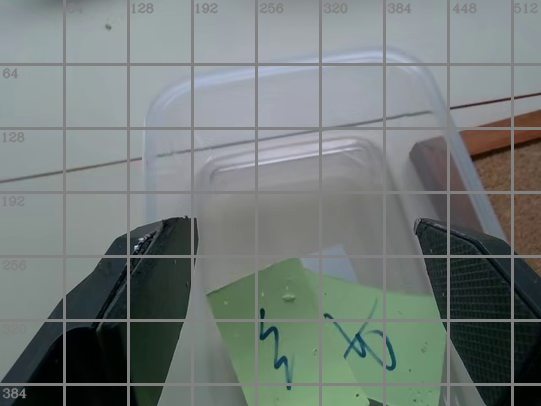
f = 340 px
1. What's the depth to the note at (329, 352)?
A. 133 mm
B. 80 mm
A.
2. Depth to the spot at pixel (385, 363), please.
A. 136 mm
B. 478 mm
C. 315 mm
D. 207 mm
A.
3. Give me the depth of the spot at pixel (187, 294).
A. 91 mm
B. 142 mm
A.
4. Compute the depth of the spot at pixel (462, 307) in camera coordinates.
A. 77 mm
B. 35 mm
A.
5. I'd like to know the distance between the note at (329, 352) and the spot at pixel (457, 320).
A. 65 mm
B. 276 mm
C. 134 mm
A.
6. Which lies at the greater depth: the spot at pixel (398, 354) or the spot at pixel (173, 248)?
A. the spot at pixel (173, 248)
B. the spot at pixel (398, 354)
B.
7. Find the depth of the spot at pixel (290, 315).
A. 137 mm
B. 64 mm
A.
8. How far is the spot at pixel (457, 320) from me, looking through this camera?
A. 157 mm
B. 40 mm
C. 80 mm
C.
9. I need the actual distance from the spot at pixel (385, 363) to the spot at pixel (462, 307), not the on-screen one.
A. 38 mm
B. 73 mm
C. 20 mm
B.
